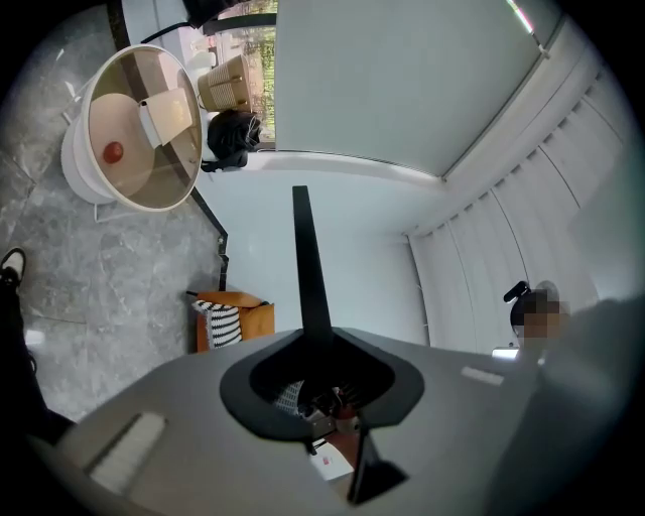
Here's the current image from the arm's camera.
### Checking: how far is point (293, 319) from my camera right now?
1.58m.

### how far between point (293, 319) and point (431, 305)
1.89m.

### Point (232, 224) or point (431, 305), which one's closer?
Point (232, 224).

